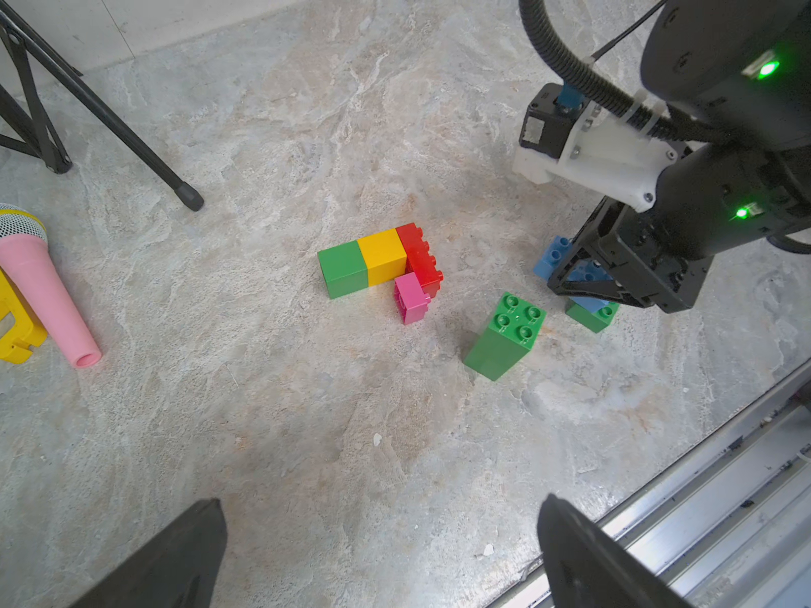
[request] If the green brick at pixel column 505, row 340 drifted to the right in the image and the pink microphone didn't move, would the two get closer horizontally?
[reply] no
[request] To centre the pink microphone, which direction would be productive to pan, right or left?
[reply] left
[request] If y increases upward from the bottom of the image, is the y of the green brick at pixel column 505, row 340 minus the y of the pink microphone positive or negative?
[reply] negative
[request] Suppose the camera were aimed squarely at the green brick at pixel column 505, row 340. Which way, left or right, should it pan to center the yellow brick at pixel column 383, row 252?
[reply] left
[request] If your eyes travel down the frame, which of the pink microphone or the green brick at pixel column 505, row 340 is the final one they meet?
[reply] the green brick
